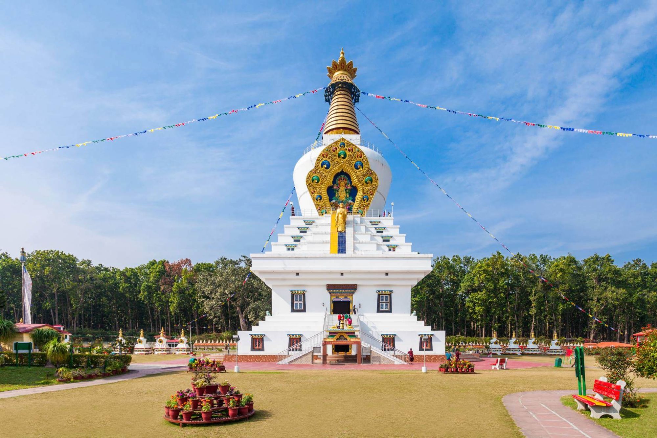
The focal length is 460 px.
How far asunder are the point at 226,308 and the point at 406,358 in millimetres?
39060

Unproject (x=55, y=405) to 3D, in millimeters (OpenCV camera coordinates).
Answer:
(-9047, 6169, 15094)

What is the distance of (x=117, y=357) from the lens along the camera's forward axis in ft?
79.1

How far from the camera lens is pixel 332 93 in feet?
158

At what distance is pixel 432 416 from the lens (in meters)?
13.2

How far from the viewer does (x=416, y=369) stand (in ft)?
85.7

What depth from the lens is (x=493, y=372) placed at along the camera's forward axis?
24.8 metres

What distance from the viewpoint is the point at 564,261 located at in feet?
176

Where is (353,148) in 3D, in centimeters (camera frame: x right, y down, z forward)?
(233, -649, 4166)

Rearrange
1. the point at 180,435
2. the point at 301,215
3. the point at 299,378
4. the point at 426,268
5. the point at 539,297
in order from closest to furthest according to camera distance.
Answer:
the point at 180,435 < the point at 299,378 < the point at 426,268 < the point at 301,215 < the point at 539,297

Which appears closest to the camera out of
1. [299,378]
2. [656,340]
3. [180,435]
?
[180,435]

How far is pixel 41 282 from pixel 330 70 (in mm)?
46722

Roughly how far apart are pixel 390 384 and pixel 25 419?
42.5ft

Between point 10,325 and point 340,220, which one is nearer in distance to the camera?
point 10,325

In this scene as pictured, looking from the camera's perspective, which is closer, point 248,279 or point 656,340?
point 656,340

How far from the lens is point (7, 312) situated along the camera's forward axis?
6600cm

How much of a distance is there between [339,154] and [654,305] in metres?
41.5

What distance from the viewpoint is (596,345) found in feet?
138

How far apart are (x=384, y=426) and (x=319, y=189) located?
30702mm

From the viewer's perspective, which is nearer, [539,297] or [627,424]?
[627,424]

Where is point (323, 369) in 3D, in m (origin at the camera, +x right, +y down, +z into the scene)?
(-0.28, 8.31, 25.16)

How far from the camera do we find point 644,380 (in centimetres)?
2083

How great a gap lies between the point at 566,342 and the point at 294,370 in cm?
3680
